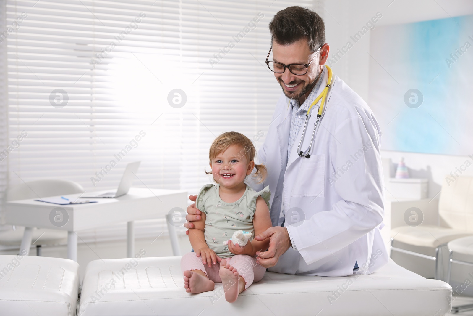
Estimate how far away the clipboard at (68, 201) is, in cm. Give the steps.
Opposite edges: (34, 200), (97, 201)
True size: about 37.3 cm
Size in the image = sqrt((97 - 34)^2 + (201 - 200)^2) = 63 px
Focal length: about 420 px
Distance = focal length * true size / size in the image = 420 * 37.3 / 63 = 248.7 cm
